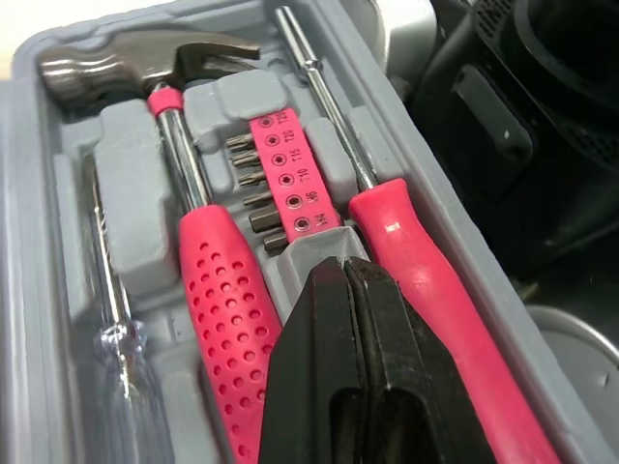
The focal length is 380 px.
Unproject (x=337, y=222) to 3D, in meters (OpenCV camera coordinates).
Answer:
(0.007, -0.003, 0.107)

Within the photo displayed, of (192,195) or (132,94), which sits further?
(132,94)

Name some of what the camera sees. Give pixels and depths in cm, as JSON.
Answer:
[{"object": "hammer", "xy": [126, 67], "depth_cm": 12.6}]

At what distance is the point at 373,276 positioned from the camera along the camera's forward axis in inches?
3.31

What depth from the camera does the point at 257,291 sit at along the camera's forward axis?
9.7 centimetres

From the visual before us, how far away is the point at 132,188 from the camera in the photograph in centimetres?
10.6

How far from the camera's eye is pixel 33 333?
8.4 centimetres

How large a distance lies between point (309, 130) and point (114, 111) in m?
0.061

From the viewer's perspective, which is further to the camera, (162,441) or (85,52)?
(85,52)

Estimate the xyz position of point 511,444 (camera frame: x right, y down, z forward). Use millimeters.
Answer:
(43, 46, 81)

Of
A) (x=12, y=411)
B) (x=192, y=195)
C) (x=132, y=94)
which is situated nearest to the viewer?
(x=12, y=411)

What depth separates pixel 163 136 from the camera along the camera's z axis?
0.118 metres

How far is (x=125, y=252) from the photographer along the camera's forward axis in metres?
0.100

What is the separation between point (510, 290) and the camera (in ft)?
0.321

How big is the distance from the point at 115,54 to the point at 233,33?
0.043 metres

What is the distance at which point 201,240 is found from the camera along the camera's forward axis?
98mm

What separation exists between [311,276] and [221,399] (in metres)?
0.036
